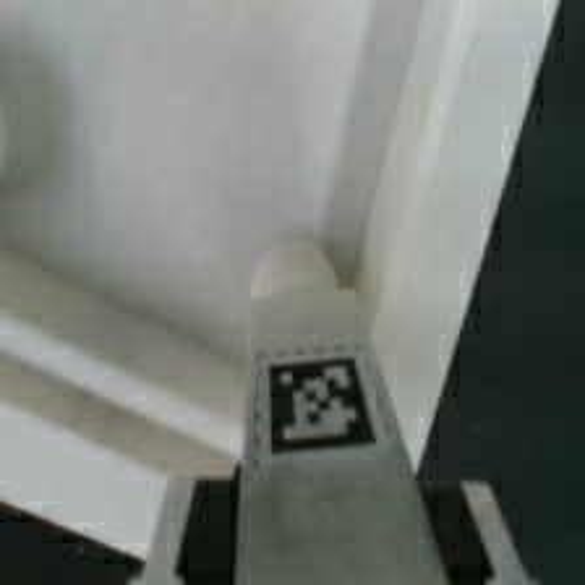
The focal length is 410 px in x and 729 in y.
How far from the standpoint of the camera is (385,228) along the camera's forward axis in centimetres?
12.9

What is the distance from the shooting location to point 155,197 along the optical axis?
135mm

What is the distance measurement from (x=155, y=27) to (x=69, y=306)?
56 mm

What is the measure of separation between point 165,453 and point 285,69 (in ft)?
0.255

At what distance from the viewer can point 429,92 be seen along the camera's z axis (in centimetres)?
11.5

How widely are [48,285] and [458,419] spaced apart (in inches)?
6.08

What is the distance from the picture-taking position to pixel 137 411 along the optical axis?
0.123 metres

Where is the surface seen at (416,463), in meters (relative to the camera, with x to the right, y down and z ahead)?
(0.040, 0.033, 0.136)

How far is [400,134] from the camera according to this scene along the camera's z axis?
131 millimetres

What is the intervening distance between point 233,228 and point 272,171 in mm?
17

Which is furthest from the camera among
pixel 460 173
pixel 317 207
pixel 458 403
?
pixel 458 403

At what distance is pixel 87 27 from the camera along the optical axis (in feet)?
0.404

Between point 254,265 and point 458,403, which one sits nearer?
point 254,265

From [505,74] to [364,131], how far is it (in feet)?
0.140

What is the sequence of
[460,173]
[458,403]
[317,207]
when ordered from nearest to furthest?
[460,173], [317,207], [458,403]

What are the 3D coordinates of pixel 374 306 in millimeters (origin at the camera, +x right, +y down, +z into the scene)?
(24, 3, 126)

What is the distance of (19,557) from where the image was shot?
162 mm

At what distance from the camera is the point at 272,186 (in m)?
0.139

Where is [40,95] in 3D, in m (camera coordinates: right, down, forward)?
(-0.078, -0.033, 0.125)

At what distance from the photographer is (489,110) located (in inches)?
4.53

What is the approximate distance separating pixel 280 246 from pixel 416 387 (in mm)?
51

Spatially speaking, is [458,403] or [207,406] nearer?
[207,406]
